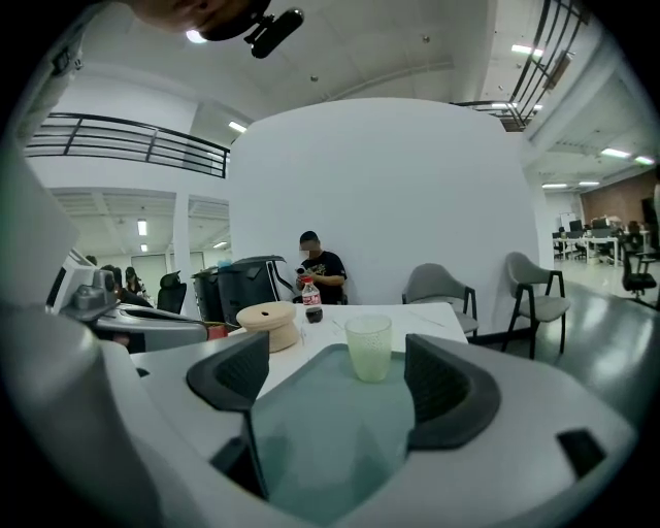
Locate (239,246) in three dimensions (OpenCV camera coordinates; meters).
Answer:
(-1.520, -0.240, 2.304)

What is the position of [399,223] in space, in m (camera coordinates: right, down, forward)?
(0.559, -0.326, 1.243)

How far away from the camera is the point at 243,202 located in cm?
219.3

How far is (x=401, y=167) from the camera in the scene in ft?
3.866

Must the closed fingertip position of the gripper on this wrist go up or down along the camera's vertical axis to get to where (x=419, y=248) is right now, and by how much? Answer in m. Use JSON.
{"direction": "up", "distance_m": 0.166}

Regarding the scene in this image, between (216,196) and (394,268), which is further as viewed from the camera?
(216,196)

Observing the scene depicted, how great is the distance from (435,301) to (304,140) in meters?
2.197

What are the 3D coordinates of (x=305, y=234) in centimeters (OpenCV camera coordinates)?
(-25.7, -25.2, 142.0)

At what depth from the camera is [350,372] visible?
24.3 centimetres

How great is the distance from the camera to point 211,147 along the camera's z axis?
2287mm

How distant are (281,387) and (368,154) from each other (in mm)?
1693

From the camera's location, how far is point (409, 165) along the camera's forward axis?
1.145 m

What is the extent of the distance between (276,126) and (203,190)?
5.248ft

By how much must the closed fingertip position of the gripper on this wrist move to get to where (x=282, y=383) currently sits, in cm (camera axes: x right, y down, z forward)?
(-8.1, 15.5, 11.4)

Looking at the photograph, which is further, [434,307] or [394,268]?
[394,268]

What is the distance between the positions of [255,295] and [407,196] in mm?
1546

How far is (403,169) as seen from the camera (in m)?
1.174

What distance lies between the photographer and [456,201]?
1.016 m

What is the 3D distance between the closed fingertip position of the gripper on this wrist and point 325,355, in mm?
249

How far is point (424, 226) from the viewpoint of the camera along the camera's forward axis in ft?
3.791

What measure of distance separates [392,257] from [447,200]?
66.0 centimetres

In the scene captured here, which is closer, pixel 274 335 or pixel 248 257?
pixel 274 335

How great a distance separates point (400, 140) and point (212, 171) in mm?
3304

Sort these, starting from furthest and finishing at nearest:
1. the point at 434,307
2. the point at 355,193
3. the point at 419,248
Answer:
the point at 355,193, the point at 419,248, the point at 434,307

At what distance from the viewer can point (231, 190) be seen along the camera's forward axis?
2.375 meters

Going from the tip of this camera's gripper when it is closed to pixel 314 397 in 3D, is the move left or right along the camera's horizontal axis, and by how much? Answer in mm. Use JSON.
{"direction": "left", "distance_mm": 23}

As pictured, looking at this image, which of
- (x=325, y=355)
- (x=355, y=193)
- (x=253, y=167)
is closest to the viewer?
(x=325, y=355)
